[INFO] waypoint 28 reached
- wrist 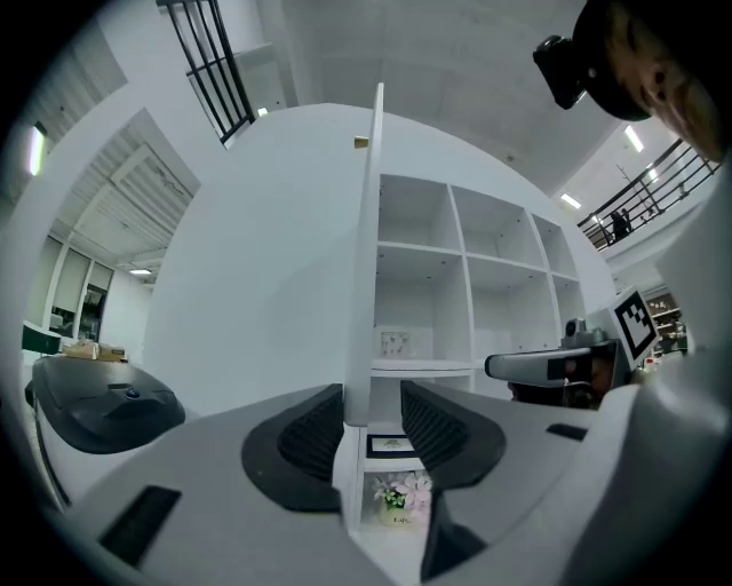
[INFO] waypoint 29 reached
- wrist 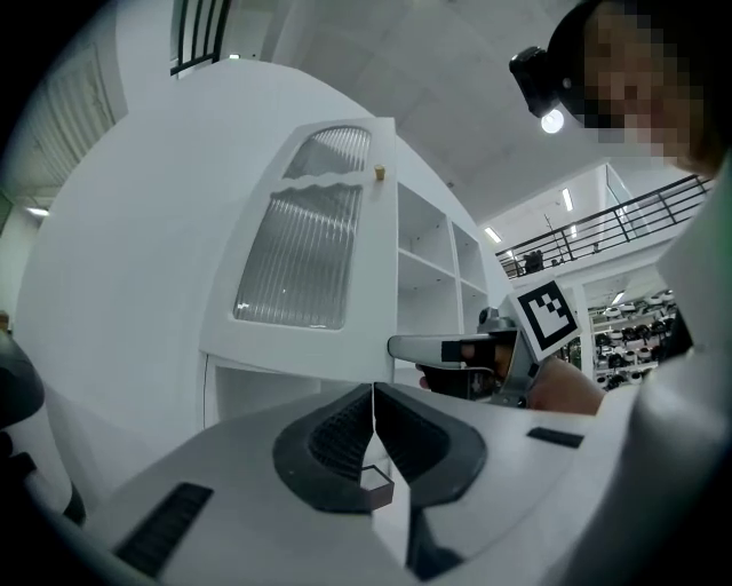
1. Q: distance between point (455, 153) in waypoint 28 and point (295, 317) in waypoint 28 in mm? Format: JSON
{"estimate_mm": 1493}
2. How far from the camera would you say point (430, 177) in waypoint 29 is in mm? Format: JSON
{"estimate_mm": 1285}
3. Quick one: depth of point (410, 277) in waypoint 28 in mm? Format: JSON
{"estimate_mm": 639}
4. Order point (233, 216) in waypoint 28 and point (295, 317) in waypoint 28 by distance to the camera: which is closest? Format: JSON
{"estimate": "point (295, 317) in waypoint 28"}
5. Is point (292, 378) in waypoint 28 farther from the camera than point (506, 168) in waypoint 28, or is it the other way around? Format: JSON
{"estimate": "point (506, 168) in waypoint 28"}
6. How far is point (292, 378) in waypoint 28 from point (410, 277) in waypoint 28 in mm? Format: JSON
{"estimate_mm": 551}
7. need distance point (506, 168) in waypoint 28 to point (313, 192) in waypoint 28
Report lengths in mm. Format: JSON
{"estimate_mm": 1557}
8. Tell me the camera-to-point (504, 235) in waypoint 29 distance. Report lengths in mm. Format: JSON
{"estimate_mm": 4401}
